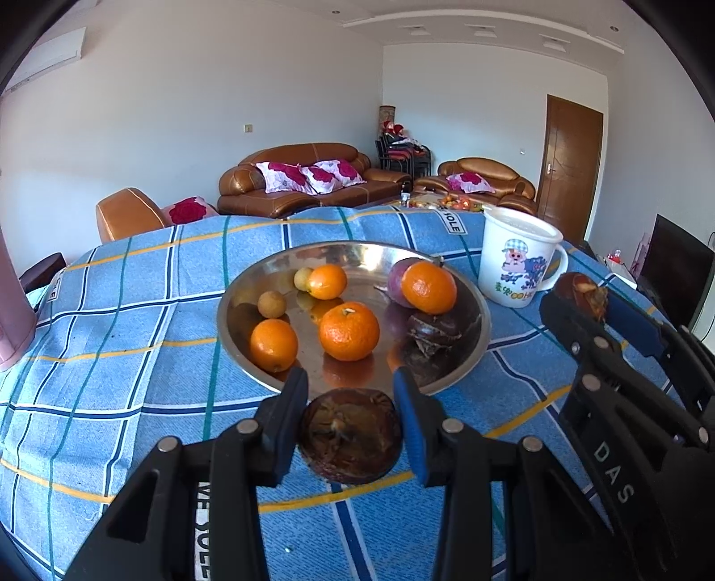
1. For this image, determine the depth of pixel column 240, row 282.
248 mm
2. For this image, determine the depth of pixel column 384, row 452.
86 mm
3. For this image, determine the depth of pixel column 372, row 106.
3443 mm
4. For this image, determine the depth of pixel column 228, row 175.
2199 mm
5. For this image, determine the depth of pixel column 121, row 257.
278 mm
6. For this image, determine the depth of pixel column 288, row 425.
83 mm
